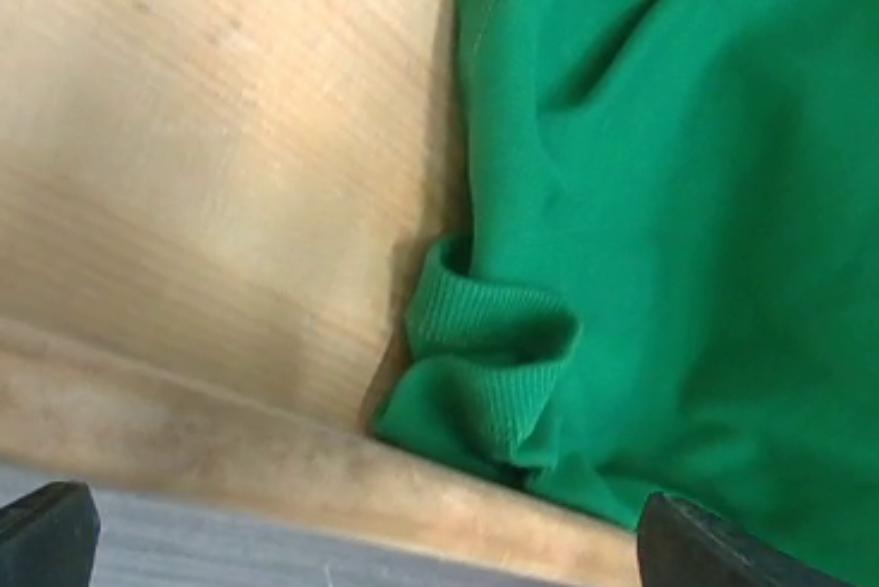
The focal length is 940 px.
you're the gripper. is the green garment located at [798, 259] less than 8cm from your fingertips?
(A) No
(B) Yes
Answer: (A)
